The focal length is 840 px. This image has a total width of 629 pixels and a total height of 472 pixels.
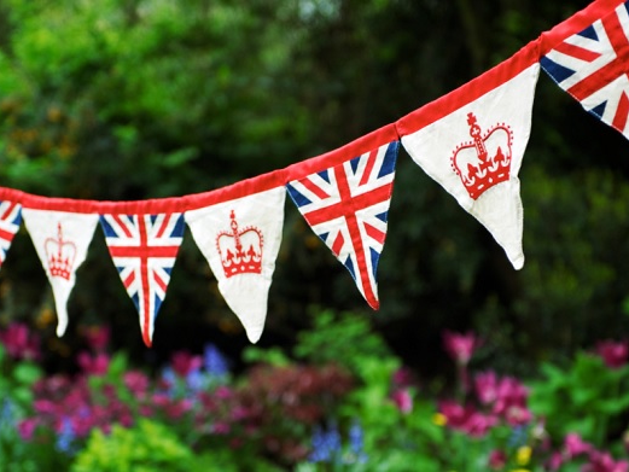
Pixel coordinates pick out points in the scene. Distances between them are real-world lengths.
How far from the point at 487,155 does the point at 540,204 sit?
287 cm

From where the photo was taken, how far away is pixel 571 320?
4.28m

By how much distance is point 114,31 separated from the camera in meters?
5.88

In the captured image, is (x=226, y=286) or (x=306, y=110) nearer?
(x=226, y=286)

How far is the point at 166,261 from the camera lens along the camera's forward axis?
2244mm

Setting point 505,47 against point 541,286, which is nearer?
point 541,286

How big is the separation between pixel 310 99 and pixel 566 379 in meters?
3.08

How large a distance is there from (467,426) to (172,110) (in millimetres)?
3314

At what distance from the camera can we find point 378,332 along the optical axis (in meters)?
5.91

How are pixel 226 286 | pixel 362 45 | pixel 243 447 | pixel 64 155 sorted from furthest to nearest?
1. pixel 362 45
2. pixel 64 155
3. pixel 243 447
4. pixel 226 286

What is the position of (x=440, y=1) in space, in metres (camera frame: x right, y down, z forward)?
(0.91, -1.69, 6.05)

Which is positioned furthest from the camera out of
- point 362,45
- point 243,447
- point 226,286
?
point 362,45

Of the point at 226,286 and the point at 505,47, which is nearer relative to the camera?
the point at 226,286

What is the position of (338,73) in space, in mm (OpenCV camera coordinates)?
(174, -1179, 6058)

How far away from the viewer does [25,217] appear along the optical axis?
2.39 metres

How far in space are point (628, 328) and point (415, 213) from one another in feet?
5.17

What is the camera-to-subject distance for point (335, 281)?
5.84m

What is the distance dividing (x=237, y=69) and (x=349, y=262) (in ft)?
15.4

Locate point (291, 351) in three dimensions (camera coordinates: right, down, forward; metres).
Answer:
(-0.16, 0.83, 6.01)

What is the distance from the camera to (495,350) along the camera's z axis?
4.81 meters

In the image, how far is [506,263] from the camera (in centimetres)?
550

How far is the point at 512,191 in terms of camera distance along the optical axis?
173 cm

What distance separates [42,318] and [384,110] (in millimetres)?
2681
